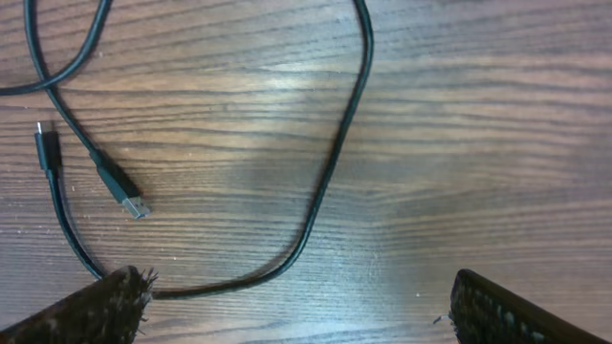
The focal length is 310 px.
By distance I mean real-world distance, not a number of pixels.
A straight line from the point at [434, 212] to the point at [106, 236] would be 21.0 centimeters long.
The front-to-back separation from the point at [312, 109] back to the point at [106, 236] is 3.1 centimeters.
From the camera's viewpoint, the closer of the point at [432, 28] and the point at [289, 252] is the point at [432, 28].
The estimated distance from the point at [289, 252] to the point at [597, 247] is 17.9 centimeters.
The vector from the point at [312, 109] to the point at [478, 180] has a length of 10.2 centimeters.
